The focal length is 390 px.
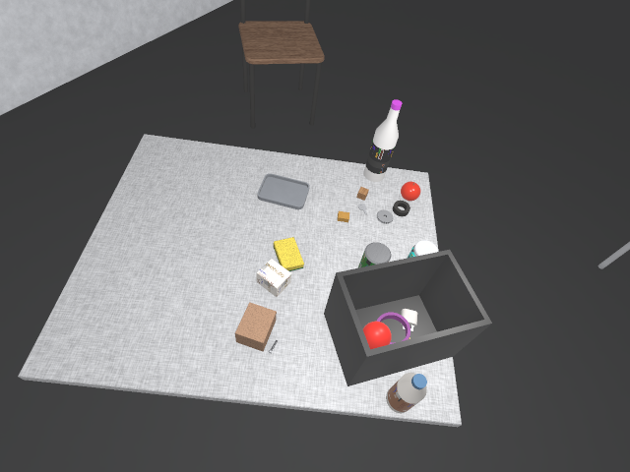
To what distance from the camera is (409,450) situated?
147.5 cm

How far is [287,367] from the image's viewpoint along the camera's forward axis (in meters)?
0.973

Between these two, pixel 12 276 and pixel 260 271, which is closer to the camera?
pixel 260 271

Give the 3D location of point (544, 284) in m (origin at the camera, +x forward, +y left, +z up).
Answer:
(1.994, -1.174, -0.249)

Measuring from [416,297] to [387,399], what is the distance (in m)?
0.309

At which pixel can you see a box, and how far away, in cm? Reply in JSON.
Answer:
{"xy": [256, 326], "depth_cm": 96.1}

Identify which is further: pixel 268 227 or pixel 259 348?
pixel 268 227

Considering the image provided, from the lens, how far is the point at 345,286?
873 mm

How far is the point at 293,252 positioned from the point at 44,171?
5.570ft

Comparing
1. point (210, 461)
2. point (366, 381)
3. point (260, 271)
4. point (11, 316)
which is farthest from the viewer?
point (11, 316)

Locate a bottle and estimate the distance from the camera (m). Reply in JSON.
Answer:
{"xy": [407, 392], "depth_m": 0.846}

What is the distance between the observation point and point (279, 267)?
1076mm

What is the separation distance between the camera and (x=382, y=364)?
87.5cm

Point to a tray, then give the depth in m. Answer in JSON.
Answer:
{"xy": [283, 191], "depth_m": 1.310}

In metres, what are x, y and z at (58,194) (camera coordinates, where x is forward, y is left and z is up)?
(1.992, 1.308, 0.213)

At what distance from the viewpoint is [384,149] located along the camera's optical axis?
4.157 ft

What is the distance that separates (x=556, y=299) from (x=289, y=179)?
4.988 ft

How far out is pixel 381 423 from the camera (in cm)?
152.1

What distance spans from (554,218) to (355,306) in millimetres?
1795

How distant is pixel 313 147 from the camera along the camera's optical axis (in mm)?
2408
